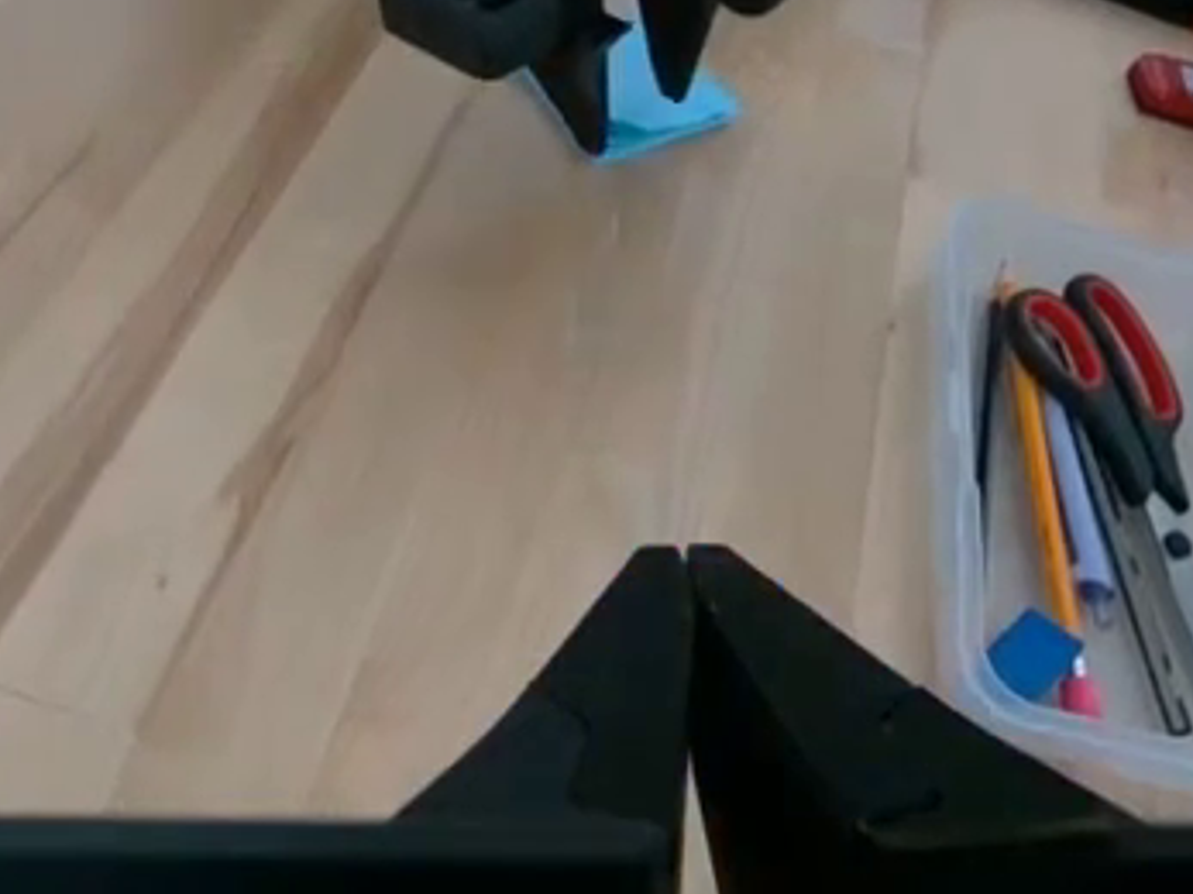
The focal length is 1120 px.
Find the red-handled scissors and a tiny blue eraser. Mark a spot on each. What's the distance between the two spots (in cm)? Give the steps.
Red-handled scissors: at (1088, 345), depth ≈ 41.6 cm
Tiny blue eraser: at (1033, 651), depth ≈ 34.1 cm
Difference in the image plane ≈ 11.0 cm
Depth difference = 41.6 − 34.1 = 7.5 cm
Straight-line distance = √(difference in the image plane² + depth difference²) = √(11.0² + 7.5²) = 13.3 cm
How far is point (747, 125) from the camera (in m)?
0.485
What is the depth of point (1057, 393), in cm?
40.5
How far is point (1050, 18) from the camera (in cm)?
58.8
